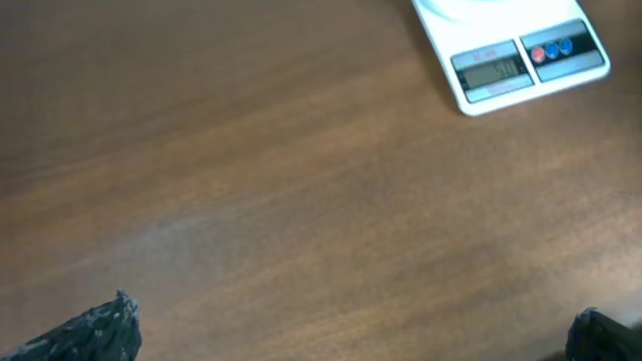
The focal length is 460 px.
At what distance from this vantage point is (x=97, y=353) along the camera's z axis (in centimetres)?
8.4

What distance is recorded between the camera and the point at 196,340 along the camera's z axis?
0.392 metres

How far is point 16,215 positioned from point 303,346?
1.009ft

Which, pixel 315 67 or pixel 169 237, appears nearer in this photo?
pixel 169 237

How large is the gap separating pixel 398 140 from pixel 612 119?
0.203m

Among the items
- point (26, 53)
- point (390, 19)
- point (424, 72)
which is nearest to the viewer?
point (424, 72)

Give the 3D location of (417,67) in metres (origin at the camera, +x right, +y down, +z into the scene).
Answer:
(0.099, -0.117, 0.464)

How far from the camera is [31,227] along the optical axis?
0.457m

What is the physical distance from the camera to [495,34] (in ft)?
1.437

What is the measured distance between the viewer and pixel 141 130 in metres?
0.482

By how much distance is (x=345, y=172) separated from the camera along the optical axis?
16.94 inches

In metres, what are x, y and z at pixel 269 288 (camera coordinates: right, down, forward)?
(-0.042, 0.091, 0.399)

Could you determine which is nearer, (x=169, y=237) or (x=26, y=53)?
(x=169, y=237)

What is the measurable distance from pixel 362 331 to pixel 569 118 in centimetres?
27.5

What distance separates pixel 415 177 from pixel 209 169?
0.648 ft

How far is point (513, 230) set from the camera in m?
0.385

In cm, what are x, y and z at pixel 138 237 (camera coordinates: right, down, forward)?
(-16.6, 5.1, 43.6)

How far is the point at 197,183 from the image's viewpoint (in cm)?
44.9

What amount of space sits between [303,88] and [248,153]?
0.088 meters

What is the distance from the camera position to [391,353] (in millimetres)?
364

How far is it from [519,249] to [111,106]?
0.428m

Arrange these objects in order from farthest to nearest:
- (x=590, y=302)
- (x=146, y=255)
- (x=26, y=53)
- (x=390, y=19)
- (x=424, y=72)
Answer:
(x=26, y=53) → (x=390, y=19) → (x=424, y=72) → (x=146, y=255) → (x=590, y=302)

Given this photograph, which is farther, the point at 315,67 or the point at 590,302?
the point at 315,67
